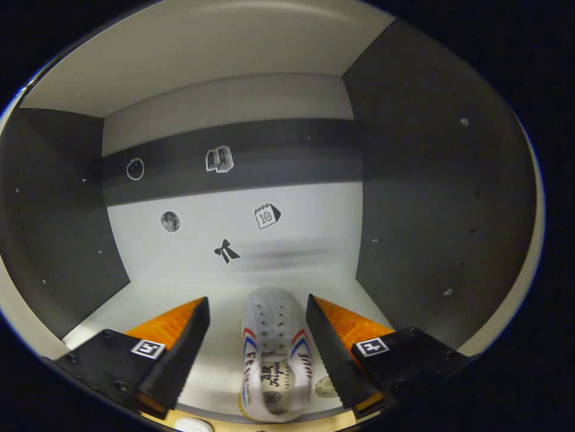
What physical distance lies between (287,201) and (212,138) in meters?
0.159

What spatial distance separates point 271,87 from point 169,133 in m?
0.185

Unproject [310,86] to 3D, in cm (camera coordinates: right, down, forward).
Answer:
(4.9, -24.0, 24.6)

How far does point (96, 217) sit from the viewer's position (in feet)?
0.717

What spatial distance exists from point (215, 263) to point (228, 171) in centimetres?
17.4

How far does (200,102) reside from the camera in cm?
23.1

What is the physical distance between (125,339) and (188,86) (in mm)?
373

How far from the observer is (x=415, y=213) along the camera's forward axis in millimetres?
173

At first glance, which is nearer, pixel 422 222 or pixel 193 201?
pixel 422 222

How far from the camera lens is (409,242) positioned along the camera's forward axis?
0.185m

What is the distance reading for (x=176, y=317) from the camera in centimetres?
9.3

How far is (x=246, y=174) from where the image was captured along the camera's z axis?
27.0 cm

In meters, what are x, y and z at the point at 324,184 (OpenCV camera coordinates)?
(0.058, -0.055, 0.289)

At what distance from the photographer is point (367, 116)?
22.6 cm

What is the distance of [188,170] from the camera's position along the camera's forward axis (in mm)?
257

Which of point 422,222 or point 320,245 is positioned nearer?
point 422,222

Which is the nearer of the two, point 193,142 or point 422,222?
point 422,222

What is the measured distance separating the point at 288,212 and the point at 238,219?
7.8 centimetres

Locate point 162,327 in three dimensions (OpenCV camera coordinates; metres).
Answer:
(-0.072, 0.076, 0.077)

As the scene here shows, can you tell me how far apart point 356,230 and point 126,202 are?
41.4 centimetres

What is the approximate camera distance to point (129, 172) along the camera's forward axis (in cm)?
24.0
